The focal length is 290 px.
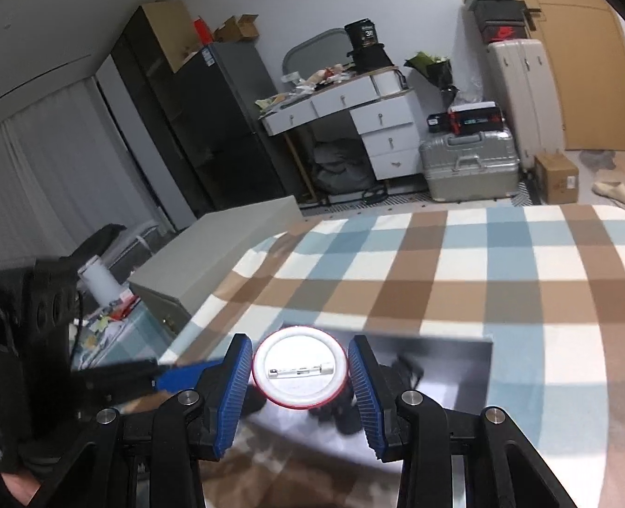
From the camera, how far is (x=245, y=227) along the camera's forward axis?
0.602 m

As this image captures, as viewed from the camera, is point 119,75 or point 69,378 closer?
point 69,378

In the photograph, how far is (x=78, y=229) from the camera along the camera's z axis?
2345 millimetres

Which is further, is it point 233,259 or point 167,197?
point 167,197

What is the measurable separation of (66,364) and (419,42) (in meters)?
2.054

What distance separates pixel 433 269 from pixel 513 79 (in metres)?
1.283

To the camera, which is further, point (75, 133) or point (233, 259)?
point (75, 133)

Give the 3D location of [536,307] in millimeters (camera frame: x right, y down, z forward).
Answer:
(218, 48, 212)

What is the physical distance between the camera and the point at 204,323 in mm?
425

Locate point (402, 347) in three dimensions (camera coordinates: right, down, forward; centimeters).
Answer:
(6.5, 6.6, 19.0)

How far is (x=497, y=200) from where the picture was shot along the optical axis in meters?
1.124

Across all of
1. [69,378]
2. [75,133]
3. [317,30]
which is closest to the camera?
[69,378]

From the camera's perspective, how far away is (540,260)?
25.4 cm

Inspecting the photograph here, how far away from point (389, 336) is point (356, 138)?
2.001 m

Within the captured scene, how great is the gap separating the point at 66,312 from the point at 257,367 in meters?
0.123

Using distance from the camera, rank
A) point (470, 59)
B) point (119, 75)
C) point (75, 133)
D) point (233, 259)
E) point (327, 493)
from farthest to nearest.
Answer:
point (75, 133), point (119, 75), point (470, 59), point (233, 259), point (327, 493)

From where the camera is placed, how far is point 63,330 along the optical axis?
0.112 meters

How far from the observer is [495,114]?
93.7 centimetres

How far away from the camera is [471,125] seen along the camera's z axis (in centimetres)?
102.9

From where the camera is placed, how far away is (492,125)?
0.975 m

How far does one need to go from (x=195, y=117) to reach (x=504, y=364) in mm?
2369

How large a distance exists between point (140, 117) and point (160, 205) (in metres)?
1.077

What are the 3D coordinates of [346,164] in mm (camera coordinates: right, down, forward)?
(227, -602, 1857)
